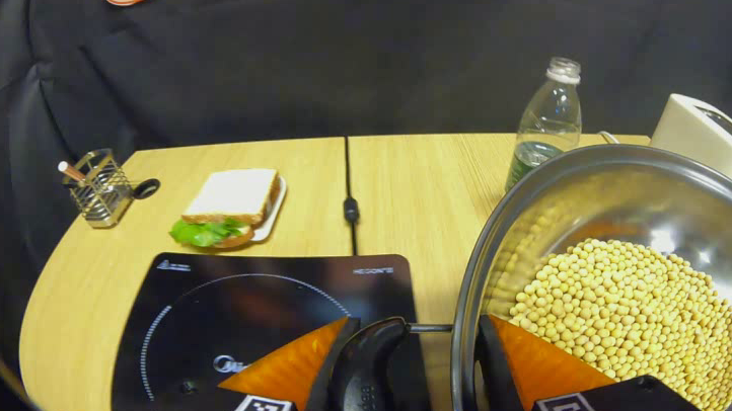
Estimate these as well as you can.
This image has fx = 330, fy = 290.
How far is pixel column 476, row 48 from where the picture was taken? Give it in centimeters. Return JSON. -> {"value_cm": 47.4}
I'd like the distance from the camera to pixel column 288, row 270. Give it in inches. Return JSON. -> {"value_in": 11.4}
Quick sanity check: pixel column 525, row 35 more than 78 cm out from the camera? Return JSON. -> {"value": false}
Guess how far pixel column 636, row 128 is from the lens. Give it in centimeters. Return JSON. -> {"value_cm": 47.8}
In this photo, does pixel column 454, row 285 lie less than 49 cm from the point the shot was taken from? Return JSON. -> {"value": true}
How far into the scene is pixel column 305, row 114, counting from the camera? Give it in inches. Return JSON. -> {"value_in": 24.0}
